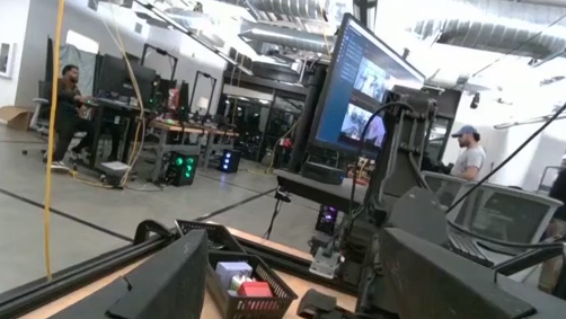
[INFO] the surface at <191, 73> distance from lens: 5911 mm
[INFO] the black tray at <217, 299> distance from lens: 531 mm
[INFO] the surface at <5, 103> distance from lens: 5795 mm
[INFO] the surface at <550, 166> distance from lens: 4949 mm
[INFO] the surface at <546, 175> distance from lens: 4980 mm
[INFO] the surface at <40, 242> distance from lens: 2318 mm
